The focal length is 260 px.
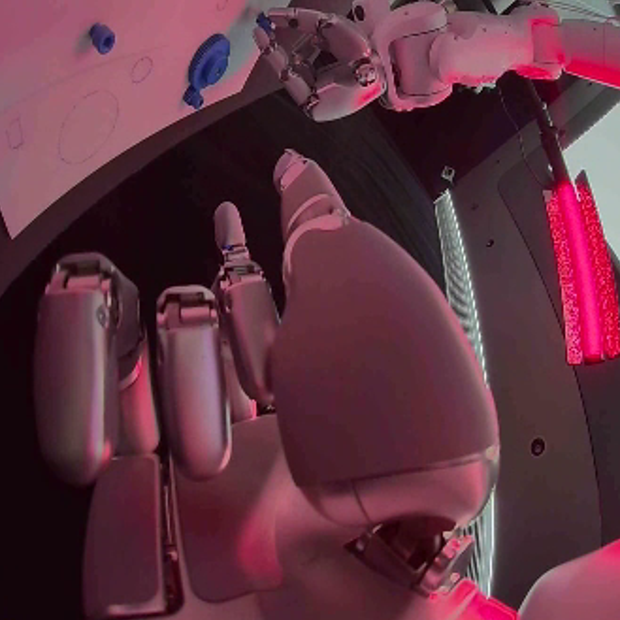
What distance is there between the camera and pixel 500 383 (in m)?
1.469

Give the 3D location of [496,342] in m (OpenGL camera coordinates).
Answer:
(1.379, -0.234, -1.608)

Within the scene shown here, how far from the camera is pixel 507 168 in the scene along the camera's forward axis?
81.62 inches

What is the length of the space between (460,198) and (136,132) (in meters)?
3.064

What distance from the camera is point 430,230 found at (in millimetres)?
2309

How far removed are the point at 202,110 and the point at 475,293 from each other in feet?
7.388

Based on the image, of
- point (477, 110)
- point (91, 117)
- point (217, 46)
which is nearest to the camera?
point (91, 117)

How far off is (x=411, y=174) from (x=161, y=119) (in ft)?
9.053

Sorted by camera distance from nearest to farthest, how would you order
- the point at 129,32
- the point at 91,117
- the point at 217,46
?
the point at 129,32 < the point at 91,117 < the point at 217,46

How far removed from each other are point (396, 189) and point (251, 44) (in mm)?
1918

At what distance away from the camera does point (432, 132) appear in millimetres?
2341

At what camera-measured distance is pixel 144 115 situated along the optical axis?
0.200 meters

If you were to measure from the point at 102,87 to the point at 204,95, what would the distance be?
0.600 ft

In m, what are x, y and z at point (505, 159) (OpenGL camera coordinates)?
(2.218, 1.247, -2.125)

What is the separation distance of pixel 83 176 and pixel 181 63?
0.459 ft

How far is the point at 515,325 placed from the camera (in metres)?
1.540

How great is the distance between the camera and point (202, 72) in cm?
21.6

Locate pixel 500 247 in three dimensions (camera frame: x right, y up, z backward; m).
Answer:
(1.699, 0.381, -1.868)

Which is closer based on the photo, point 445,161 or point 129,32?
point 129,32

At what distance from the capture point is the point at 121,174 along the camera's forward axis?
242mm

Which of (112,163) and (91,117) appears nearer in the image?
(91,117)

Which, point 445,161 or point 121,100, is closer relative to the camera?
point 121,100

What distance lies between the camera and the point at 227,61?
230mm
